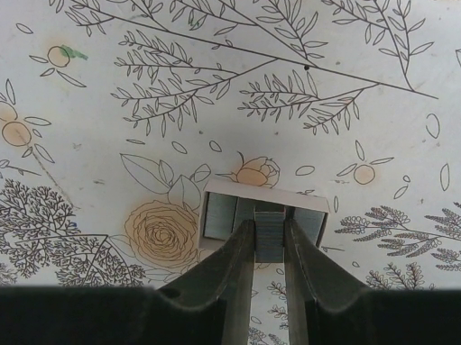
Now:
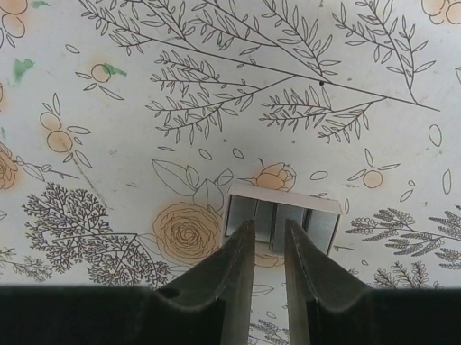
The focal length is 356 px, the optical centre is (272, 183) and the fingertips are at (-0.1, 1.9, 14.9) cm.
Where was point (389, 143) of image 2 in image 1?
[382, 135]
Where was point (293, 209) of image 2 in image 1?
[277, 207]
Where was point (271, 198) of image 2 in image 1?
[253, 195]
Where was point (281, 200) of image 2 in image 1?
[263, 197]
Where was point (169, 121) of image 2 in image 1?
[137, 110]
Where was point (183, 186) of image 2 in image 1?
[156, 182]
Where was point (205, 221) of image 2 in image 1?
[181, 220]
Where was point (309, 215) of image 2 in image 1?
[293, 214]
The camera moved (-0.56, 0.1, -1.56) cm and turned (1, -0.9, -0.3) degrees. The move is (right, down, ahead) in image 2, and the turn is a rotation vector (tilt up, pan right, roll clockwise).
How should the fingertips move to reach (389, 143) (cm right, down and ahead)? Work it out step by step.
Match in image 1: (382, 135)
Lens distortion: small
With the camera's turn undone = (382, 135) rotated by (-1, 0.9, 0.3) degrees = (388, 142)
Disparity in x = 388 − 389 = -1 px, too small to triangulate
Depth ≈ 16.0 cm
Right of the camera = (x − centre x) × depth / focal length = (389 − 272) × 16.0 / 356 = 5.3 cm
Down from the camera = (y − centre y) × depth / focal length = (143 − 183) × 16.0 / 356 = -1.8 cm
Offset = (right, down, depth) − fingertips = (5.3, -1.8, 16.0) − (-0.1, 1.9, 14.9) = (5.4, -3.7, 1.1) cm
If I closed now, would that point be between the fingertips? no
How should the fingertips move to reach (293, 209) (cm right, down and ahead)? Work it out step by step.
Match in image 1: (277, 207)
Lens distortion: small
With the camera's turn undone = (277, 207) rotated by (-1, 0.9, 0.3) degrees = (282, 213)
Disparity in x = 282 − 293 = -11 px
Pixels from centre = 282 − 272 = 10 px
Depth = (focal length × move right − pixels from centre × move ahead) / disparity = (356 × (-0.56) − 10 × (-1.56)) / (-11) = (-199.36 − (-15.6)) / (-11) = -183.76 / (-11) = 16.7 cm
Right of the camera = (x − centre x) × depth / focal length = (293 − 272) × 16.7 / 356 = 1.0 cm
Down from the camera = (y − centre y) × depth / focal length = (209 − 183) × 16.7 / 356 = 1.2 cm
Offset = (right, down, depth) − fingertips = (1.0, 1.2, 16.7) − (-0.1, 1.9, 14.9) = (1.1, -0.7, 1.8) cm
If I closed now, would that point be between the fingertips? no
